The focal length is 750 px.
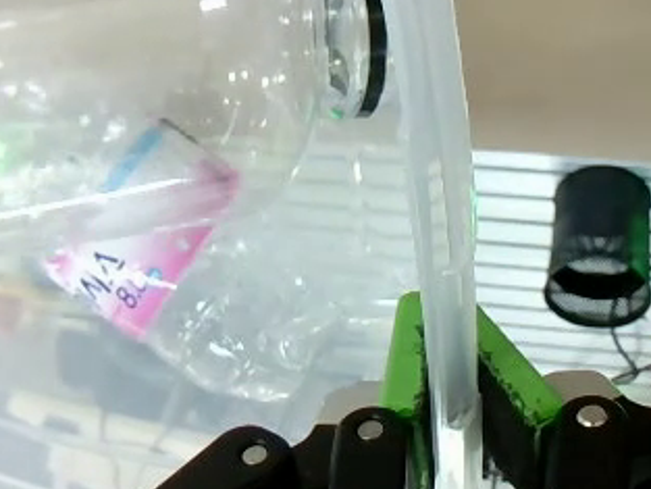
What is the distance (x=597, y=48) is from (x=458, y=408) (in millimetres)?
246

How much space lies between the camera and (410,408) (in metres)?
0.118

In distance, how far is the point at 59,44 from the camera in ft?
0.914

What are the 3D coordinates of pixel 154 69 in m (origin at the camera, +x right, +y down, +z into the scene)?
(-0.065, -0.064, 0.272)

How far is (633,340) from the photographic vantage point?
699mm

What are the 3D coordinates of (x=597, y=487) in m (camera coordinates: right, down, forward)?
(0.035, 0.033, 0.092)

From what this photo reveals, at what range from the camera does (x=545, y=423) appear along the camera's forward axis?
11.0cm

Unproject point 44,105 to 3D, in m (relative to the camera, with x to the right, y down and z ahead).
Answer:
(-0.112, -0.052, 0.283)

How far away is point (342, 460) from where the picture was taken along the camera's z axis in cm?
10.4

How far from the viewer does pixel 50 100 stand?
28.2cm

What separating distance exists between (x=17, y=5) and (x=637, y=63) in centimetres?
27.2

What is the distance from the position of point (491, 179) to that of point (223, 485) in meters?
0.528

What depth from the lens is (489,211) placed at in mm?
629

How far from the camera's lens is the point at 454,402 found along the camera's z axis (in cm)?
12.8

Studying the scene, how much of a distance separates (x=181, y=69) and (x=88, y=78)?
40mm

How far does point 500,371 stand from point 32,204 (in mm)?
217

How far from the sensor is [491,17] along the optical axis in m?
0.325
